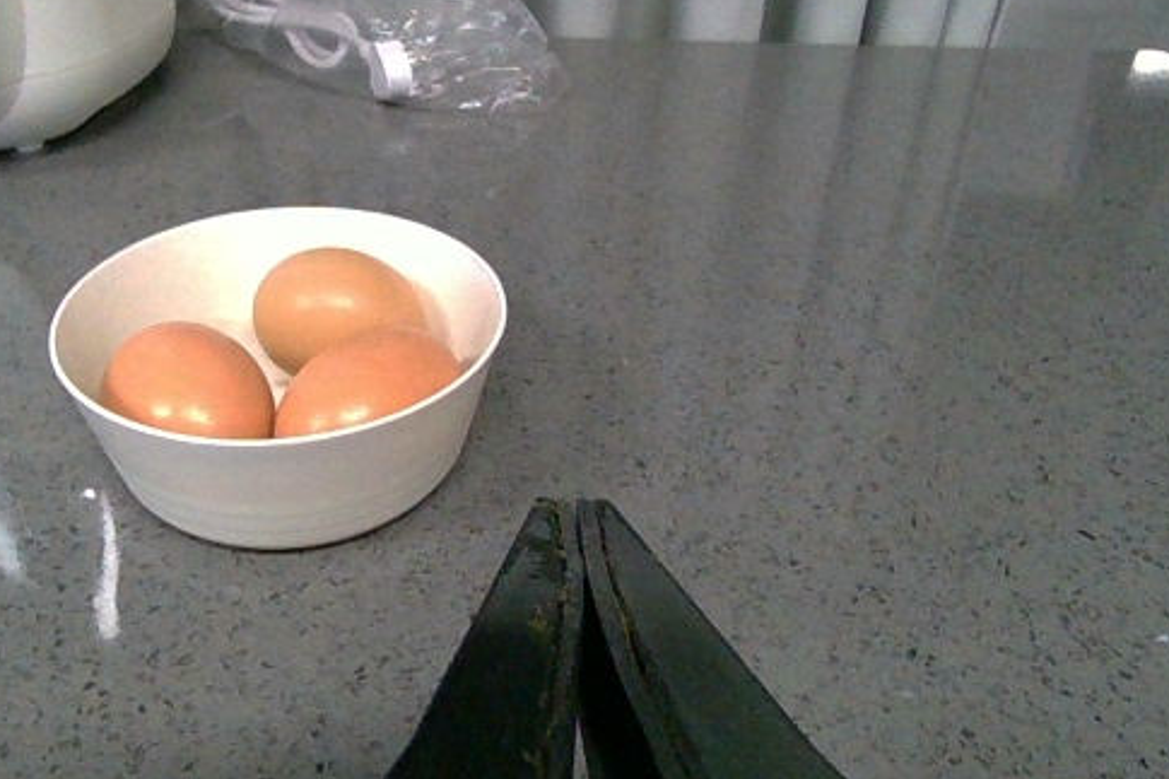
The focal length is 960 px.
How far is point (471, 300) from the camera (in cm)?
28.1
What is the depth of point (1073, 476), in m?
0.275
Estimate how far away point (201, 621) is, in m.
0.225
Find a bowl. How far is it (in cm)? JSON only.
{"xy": [307, 490], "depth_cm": 22.0}
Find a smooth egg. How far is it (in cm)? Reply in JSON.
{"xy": [177, 377], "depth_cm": 23.8}
